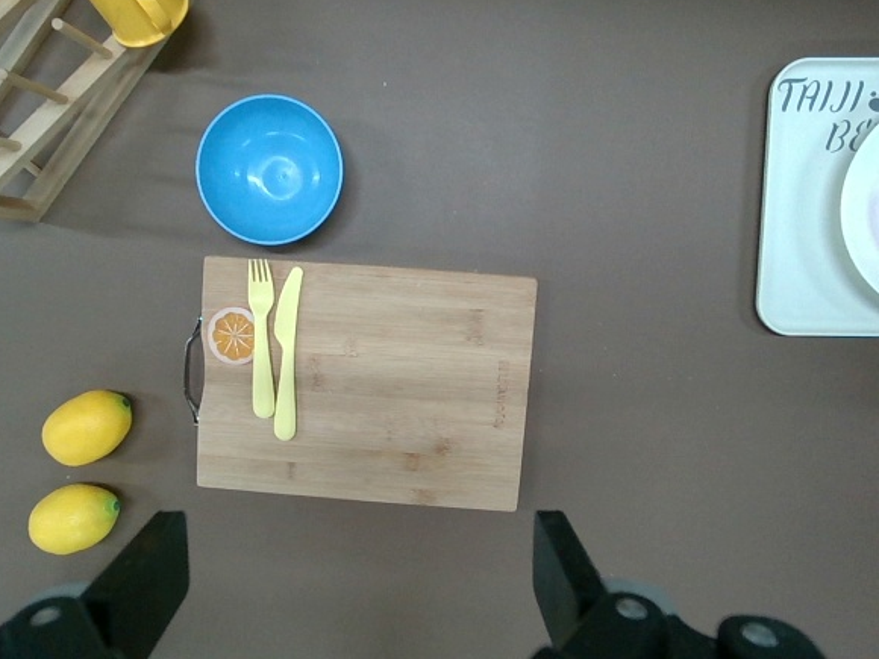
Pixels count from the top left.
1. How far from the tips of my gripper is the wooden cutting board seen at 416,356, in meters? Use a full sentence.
The separation between the fingertips and the wooden cutting board seen at 416,356 measures 0.416 meters.
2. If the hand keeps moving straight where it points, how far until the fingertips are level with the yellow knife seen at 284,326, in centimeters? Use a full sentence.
Ignoring sideways offset, the yellow knife seen at 284,326 is ahead of the fingertips along the approach axis by 41.4 centimeters.
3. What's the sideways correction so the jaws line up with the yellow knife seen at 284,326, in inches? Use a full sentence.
To be in line with the yellow knife seen at 284,326, the fingertips should slide 4.1 inches to the left.
